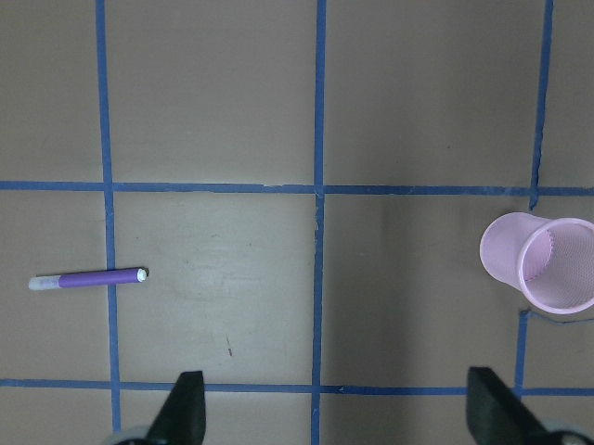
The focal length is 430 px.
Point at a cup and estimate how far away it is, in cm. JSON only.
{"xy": [539, 255], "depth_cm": 48.9}
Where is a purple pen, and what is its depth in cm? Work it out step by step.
Pixel: (124, 275)
Edges: (28, 283), (147, 274)
Apparent size = √((147 - 28)² + (283 - 274)²) = 119 px
Actual size ≈ 13.9 cm
Depth = focal length · actual size / apparent size = 430 · 13.9 / 119 = 50.2 cm
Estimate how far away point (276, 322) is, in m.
0.506
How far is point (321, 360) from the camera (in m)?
0.510
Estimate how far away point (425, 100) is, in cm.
47.2
